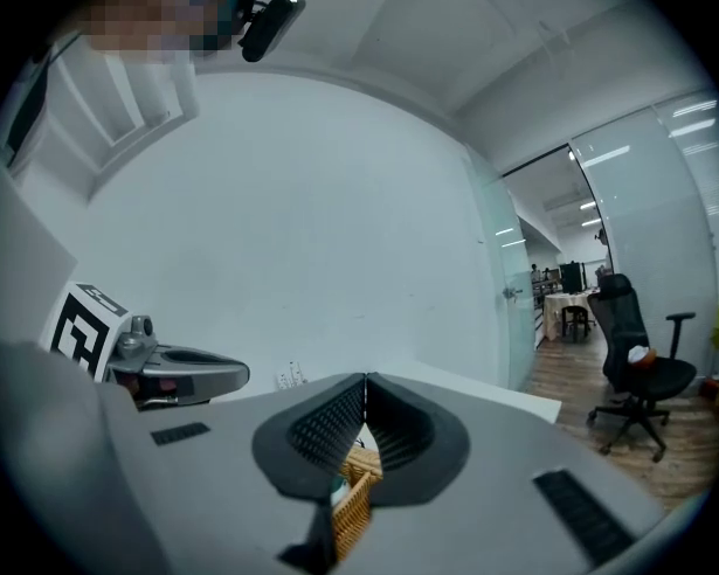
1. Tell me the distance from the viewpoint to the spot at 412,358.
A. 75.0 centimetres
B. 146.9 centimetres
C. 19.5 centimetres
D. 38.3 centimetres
A
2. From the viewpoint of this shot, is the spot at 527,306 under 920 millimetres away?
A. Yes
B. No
B
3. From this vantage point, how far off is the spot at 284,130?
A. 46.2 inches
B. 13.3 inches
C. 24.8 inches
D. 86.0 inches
C
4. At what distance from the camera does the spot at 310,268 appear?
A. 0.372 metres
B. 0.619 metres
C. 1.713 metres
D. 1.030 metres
B
